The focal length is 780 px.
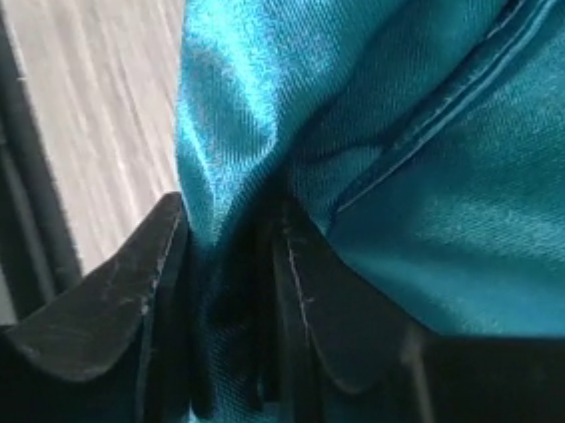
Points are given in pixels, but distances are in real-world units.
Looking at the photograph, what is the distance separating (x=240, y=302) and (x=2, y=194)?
0.14 m

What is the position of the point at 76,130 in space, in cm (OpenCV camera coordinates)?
(-5.3, -2.1, 19.8)

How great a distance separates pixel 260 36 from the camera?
0.345ft

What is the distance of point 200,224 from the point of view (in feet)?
0.39

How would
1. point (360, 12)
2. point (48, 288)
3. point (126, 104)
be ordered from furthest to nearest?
point (48, 288) > point (126, 104) > point (360, 12)

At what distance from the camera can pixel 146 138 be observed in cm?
18.1

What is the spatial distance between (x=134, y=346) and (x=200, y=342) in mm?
45

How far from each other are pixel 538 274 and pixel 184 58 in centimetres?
6.4

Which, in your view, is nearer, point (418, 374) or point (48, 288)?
point (418, 374)

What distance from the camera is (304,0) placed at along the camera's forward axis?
101mm

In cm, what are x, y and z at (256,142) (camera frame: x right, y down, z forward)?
(-0.4, -1.0, 11.0)

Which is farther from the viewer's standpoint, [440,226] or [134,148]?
[134,148]

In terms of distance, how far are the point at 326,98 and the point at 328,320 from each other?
34 mm

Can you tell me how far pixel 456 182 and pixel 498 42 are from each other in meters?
0.02

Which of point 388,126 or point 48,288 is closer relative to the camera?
point 388,126

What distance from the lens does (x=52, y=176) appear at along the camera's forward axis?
0.722ft

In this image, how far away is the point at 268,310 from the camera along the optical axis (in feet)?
0.40

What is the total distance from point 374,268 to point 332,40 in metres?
0.05

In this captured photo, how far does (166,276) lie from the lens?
10.2cm

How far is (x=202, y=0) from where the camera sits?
0.363 ft

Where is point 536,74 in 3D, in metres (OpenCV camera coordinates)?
(0.038, -0.021, 0.117)

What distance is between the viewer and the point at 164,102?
174 mm

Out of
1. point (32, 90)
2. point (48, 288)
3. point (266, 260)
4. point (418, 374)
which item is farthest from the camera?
point (48, 288)
